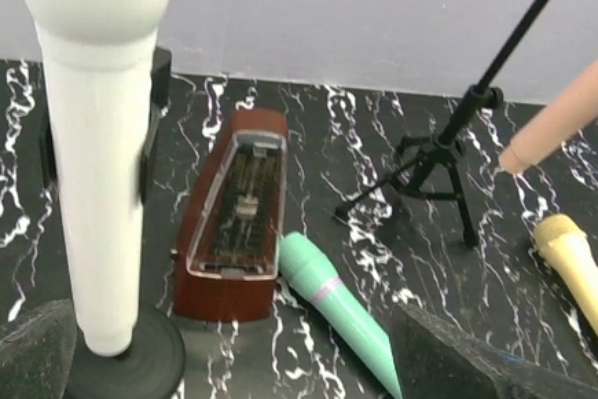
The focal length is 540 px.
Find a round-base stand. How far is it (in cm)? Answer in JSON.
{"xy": [128, 385], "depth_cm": 44.4}
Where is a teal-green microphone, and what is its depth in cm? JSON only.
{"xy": [308, 271], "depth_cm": 50.6}
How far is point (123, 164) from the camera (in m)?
0.188
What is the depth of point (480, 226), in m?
0.626
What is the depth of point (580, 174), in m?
0.706
